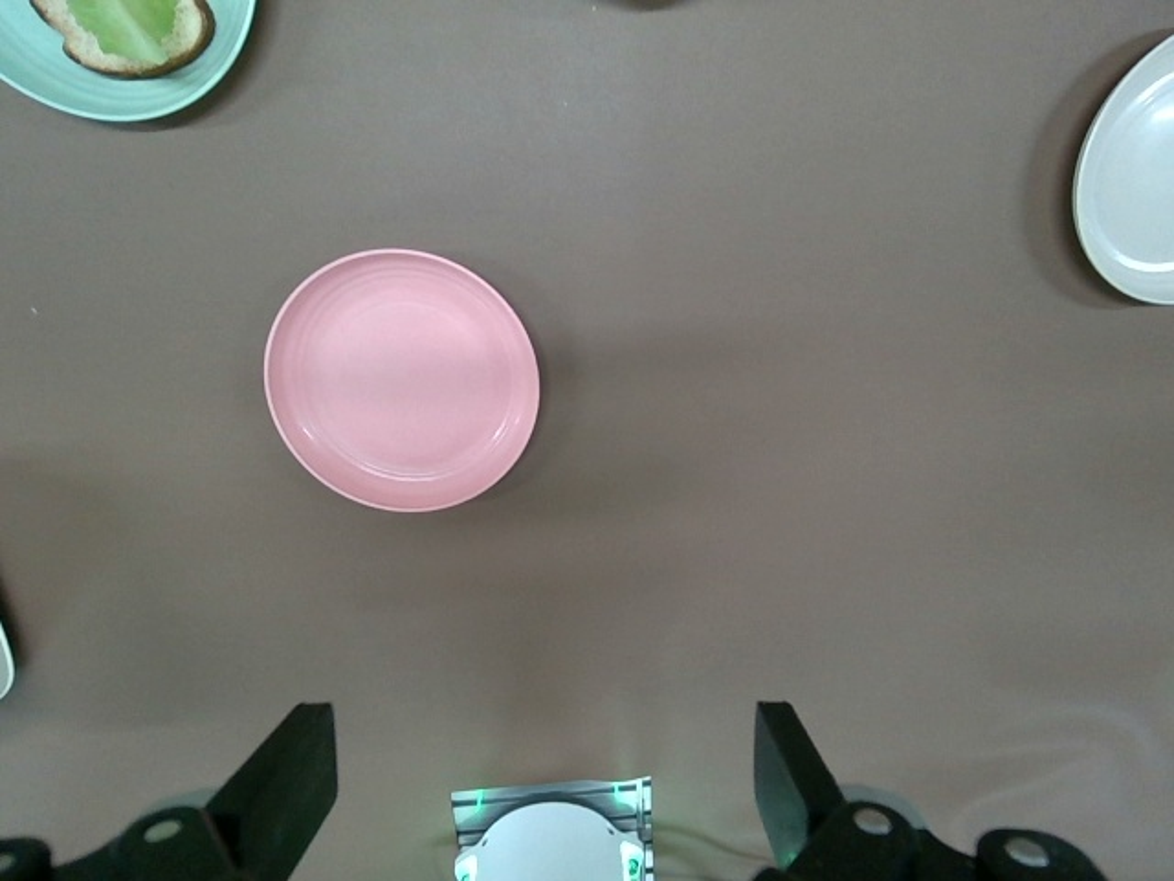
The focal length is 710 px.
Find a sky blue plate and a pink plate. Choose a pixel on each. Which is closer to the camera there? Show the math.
Sky blue plate: pixel (33, 65), depth ≈ 44.4 cm
Pink plate: pixel (400, 368), depth ≈ 53.8 cm
Depths: 44.4 < 53.8
Closer to the camera: sky blue plate
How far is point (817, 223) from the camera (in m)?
0.525
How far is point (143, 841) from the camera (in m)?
0.101
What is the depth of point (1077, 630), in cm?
67.2
